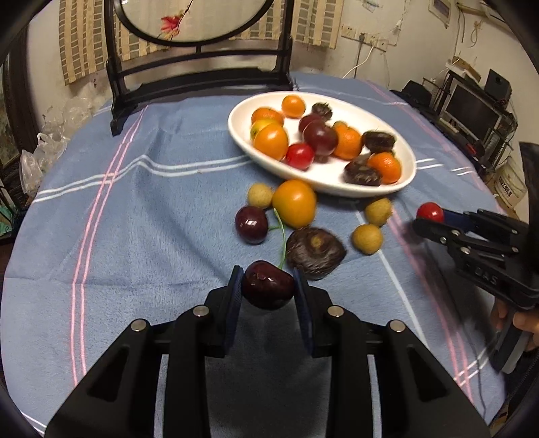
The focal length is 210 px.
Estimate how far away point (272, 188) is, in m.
0.21
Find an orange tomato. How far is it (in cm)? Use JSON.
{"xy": [294, 198], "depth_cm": 16.3}
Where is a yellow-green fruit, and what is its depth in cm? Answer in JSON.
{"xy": [367, 238], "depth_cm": 15.8}
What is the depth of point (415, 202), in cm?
21.3
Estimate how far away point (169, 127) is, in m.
0.27
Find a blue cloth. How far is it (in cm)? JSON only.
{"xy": [160, 233], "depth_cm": 15.5}
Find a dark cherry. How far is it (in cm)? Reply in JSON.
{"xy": [266, 286], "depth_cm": 10.1}
